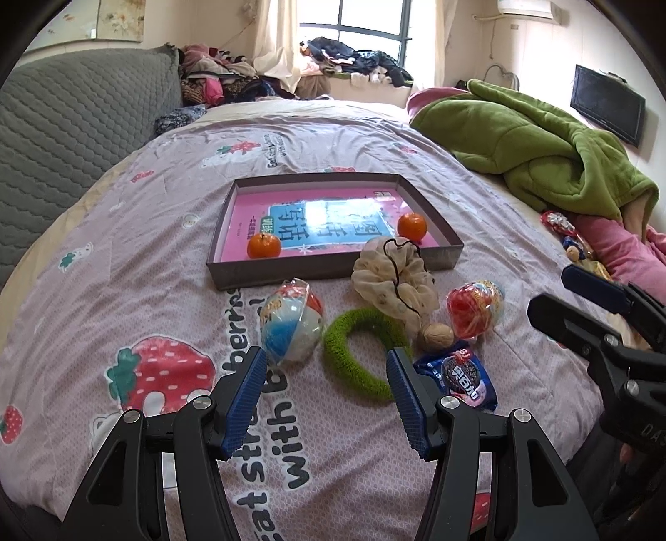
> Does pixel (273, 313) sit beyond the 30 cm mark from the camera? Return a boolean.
false
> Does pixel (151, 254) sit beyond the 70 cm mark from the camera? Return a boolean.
false
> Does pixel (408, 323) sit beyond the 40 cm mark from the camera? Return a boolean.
false
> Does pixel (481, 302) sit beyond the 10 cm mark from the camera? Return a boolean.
true
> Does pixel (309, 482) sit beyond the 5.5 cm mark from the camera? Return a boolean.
true
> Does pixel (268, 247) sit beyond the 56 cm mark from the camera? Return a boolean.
false
